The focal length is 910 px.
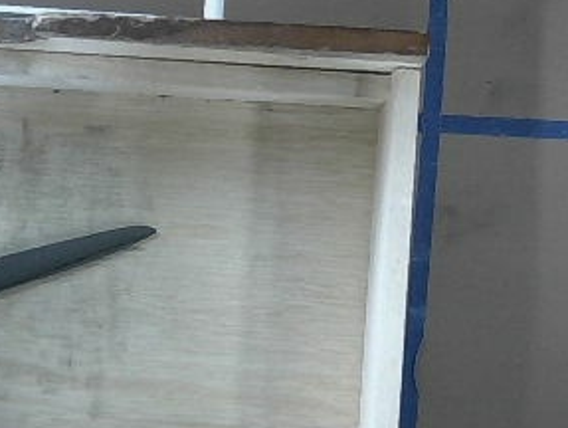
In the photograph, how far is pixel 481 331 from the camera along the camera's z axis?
0.501 meters

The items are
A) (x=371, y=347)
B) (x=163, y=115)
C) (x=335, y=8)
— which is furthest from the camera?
(x=335, y=8)

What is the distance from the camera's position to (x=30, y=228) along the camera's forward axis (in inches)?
14.73

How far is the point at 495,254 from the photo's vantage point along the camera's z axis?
1.622 ft

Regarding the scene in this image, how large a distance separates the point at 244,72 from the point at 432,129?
16.7cm

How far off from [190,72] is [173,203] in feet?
0.188

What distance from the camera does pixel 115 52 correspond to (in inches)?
13.01

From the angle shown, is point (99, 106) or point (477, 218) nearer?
point (99, 106)

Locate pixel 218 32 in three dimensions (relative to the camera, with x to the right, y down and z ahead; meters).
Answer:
(-0.023, -0.064, 0.319)

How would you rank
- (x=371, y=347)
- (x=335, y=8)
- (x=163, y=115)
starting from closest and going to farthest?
(x=371, y=347) < (x=163, y=115) < (x=335, y=8)

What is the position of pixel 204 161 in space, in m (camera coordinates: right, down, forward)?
(-0.032, -0.022, 0.374)

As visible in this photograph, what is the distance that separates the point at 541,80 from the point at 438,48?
0.057 m

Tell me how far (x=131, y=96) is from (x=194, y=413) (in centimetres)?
13.1

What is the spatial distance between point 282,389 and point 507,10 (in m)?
0.235

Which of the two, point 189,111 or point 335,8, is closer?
point 189,111

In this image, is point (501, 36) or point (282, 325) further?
point (501, 36)

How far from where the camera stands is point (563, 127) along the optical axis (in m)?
0.483

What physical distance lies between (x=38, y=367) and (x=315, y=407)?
11.4 cm

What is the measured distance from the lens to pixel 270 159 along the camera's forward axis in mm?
375

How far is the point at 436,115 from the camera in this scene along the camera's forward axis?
48.3cm

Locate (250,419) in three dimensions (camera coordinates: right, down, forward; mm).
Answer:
(-14, 83, 376)

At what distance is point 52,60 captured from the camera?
1.104ft

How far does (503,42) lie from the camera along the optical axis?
477 millimetres
